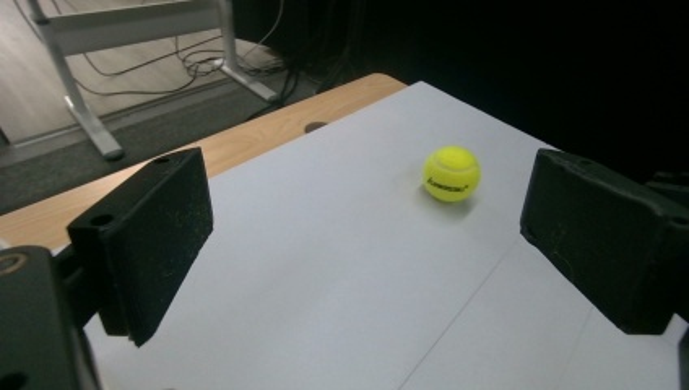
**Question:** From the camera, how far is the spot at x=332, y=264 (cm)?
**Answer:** 35 cm

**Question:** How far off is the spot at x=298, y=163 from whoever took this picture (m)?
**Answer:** 0.45 m

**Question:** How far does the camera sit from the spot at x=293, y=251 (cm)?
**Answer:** 35 cm

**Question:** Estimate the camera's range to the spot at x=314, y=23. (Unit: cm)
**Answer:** 177 cm

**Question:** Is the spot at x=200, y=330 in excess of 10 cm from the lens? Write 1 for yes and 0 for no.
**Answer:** 1

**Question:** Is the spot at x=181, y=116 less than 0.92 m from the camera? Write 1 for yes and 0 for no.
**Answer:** 0

